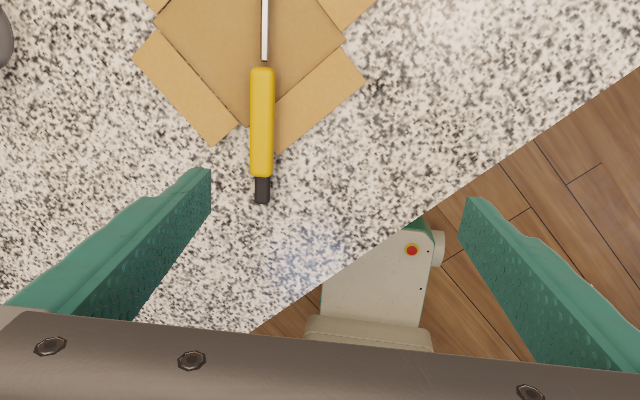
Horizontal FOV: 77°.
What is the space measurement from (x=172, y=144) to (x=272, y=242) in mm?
184

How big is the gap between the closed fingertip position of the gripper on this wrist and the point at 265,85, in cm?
28.8

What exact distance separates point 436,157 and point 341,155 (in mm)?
115

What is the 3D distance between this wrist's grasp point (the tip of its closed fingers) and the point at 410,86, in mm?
305

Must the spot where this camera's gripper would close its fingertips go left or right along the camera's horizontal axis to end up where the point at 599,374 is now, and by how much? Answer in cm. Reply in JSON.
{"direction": "right", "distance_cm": 4.4}

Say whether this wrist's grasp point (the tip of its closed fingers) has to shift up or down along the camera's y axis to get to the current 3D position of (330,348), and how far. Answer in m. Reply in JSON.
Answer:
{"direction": "down", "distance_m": 0.026}

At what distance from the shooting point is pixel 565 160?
1383mm

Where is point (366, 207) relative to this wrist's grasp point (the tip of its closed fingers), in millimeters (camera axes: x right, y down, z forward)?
(52, 8, 318)

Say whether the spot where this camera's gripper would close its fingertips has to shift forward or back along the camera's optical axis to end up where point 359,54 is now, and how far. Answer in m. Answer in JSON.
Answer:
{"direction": "forward", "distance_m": 0.252}

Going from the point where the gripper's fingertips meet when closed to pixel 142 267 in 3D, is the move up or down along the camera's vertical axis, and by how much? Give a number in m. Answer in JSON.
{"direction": "down", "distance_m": 0.020}

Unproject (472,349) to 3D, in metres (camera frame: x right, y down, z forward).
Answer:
(0.641, 0.628, 1.705)

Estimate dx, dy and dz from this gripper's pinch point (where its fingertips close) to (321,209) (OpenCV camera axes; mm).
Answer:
(-7, 10, 326)

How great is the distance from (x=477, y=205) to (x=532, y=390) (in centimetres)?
13.1

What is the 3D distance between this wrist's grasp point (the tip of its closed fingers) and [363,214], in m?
0.33

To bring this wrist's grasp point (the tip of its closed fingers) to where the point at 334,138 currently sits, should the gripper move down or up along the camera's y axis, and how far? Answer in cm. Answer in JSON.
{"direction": "up", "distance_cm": 7.8}

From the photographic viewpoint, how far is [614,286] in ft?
5.03

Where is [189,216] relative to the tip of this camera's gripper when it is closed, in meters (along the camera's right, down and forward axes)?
(-0.065, 0.005, -0.033)

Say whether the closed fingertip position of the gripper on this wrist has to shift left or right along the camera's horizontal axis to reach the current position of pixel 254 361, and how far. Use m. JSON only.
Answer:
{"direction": "left", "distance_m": 0.020}

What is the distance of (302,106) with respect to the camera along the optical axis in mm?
481

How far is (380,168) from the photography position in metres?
0.51
